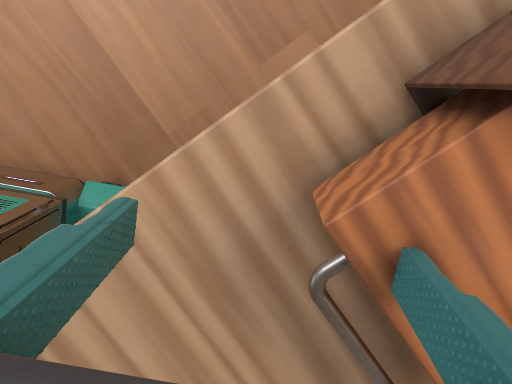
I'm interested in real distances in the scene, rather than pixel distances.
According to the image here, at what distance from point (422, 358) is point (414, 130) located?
0.407 feet

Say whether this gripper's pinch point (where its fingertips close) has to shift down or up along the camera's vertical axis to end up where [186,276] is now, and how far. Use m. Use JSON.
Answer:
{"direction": "down", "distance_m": 0.036}

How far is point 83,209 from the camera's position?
0.95 meters

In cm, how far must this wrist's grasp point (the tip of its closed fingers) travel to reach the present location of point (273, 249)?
9.6

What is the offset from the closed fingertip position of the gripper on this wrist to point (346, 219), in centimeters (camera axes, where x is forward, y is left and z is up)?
(-0.4, -3.8, 1.3)

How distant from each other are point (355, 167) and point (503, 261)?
0.09 m

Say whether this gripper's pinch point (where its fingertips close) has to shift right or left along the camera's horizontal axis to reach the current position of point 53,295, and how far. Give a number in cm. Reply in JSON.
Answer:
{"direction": "left", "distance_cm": 6.5}

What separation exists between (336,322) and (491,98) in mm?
145

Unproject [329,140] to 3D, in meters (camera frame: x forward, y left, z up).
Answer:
(0.281, -0.049, 0.034)

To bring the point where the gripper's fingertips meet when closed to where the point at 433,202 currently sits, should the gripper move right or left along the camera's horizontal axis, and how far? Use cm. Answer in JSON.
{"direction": "right", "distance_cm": 7.8}

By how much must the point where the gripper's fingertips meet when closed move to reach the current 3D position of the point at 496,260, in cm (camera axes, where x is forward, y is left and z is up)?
(-0.2, -11.1, -0.7)

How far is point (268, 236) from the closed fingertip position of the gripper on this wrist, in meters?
0.09

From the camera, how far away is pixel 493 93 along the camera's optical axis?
0.699ft

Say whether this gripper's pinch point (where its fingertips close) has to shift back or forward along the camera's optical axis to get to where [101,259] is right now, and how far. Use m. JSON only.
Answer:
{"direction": "back", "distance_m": 0.042}

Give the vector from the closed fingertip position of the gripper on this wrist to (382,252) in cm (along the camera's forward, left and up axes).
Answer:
(-0.1, -5.6, -0.3)

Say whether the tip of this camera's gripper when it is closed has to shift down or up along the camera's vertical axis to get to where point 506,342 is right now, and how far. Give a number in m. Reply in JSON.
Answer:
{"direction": "down", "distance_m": 0.020}

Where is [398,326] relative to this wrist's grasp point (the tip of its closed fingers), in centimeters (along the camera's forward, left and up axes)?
(0.9, -6.8, -4.2)

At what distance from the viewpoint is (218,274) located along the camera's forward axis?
0.31m

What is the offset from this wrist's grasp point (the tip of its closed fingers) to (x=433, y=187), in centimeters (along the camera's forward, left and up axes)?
(-1.0, -7.8, 2.8)

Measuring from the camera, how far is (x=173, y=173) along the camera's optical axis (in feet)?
0.95
